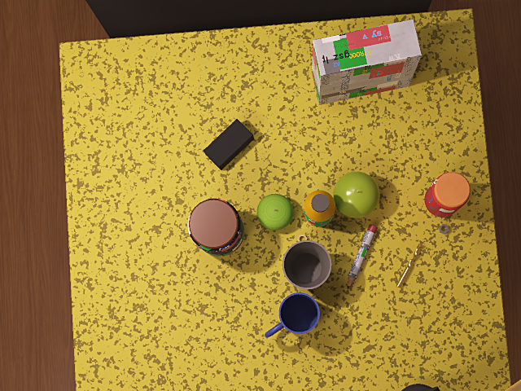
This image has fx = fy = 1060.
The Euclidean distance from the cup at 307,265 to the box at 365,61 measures 0.39 m.
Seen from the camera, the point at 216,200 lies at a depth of 1.77 m.
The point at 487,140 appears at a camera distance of 2.68 m.
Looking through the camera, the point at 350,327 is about 1.88 m away.
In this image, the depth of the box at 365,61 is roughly 1.71 m.
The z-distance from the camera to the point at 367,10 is 2.56 m.
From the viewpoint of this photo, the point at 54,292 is 2.67 m away.
